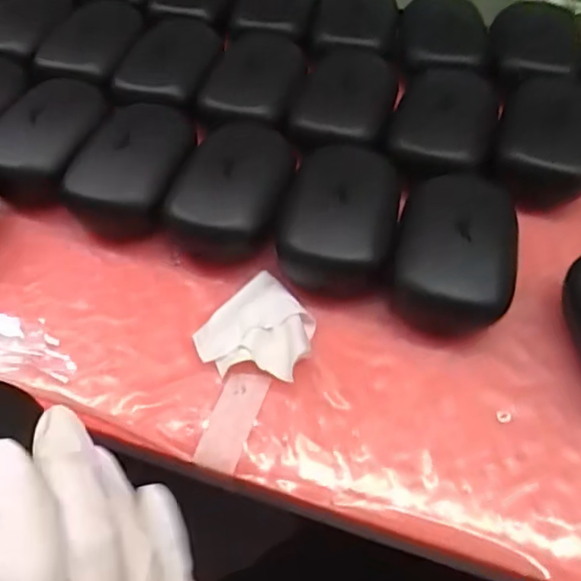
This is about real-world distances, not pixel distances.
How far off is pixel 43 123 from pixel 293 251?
0.169 meters

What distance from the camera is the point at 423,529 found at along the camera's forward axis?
0.746ft

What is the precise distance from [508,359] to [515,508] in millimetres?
68

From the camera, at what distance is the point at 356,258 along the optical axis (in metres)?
0.272

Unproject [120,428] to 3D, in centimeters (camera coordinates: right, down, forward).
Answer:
(-7.6, 6.2, 25.2)

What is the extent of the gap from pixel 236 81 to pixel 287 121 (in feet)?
0.157

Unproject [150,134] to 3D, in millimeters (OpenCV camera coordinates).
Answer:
(-80, -89, 322)

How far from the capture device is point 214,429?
25.3 centimetres

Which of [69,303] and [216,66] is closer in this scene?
[69,303]

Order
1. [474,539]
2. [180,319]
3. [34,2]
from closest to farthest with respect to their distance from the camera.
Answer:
1. [474,539]
2. [180,319]
3. [34,2]

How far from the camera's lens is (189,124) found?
12.80 inches

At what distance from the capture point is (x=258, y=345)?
269 millimetres

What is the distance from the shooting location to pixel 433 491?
23.2 centimetres

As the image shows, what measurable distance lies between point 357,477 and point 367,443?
0.052ft

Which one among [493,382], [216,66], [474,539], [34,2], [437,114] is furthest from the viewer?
[34,2]

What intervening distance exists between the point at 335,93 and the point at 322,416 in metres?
0.196

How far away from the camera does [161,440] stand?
25.1 centimetres

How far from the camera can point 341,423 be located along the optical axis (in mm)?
251

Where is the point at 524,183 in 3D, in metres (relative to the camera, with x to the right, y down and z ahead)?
(0.124, -0.057, 0.297)

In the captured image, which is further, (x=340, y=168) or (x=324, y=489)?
(x=340, y=168)

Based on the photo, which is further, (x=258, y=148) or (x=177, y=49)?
(x=177, y=49)

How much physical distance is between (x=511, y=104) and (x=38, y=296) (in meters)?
0.289

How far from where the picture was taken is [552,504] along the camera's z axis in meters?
0.231
